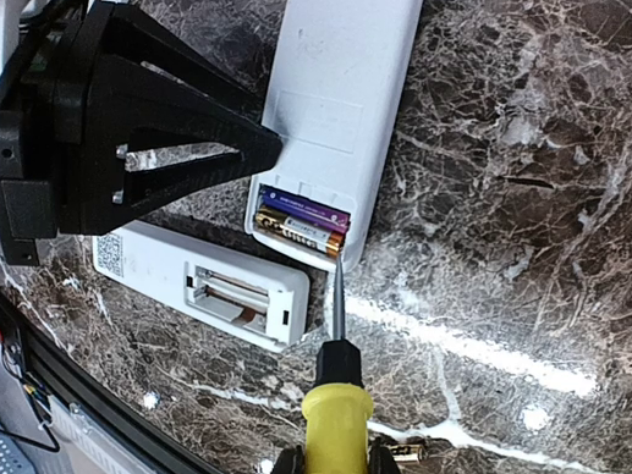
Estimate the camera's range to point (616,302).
Point (616,302) sits about 128 mm away.

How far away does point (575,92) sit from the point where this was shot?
About 125 mm.

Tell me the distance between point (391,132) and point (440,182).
roughly 27 mm

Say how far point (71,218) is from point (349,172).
It comes to 105 mm.

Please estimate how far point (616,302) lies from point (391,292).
The distance is about 93 mm.

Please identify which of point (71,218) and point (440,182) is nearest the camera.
It looks like point (71,218) is nearer.

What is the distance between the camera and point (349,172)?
Close to 155 mm.

